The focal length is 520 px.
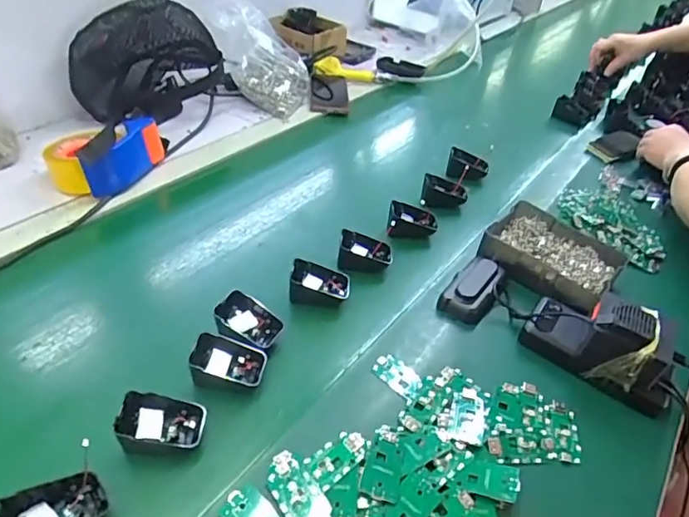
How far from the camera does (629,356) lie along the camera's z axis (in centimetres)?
51.2

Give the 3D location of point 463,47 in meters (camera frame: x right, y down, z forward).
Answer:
(0.310, -0.549, 1.358)

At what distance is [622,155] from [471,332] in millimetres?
612

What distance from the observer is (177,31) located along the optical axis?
912 mm

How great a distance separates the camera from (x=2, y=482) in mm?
575

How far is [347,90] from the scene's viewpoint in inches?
45.57

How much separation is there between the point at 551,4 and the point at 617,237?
1.69 m

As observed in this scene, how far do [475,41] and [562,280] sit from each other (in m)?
1.03

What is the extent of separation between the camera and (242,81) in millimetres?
994

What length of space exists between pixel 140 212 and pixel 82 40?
30.2 cm

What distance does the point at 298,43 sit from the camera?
3.734 ft

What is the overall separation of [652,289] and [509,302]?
231 millimetres

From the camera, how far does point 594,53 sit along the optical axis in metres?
1.38

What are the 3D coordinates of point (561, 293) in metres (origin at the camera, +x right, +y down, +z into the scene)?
(0.264, 0.043, 0.632)

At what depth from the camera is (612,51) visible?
137.3 centimetres

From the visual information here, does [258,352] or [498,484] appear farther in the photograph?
[258,352]

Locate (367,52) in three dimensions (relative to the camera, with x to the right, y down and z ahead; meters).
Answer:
(0.058, -0.505, 1.283)

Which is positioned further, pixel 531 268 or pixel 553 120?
pixel 553 120

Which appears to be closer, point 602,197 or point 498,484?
point 498,484

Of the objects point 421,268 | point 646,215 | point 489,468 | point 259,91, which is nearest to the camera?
point 489,468

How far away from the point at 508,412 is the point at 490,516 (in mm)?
108

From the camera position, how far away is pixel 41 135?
858 millimetres

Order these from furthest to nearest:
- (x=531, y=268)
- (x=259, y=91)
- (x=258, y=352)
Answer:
(x=259, y=91), (x=531, y=268), (x=258, y=352)
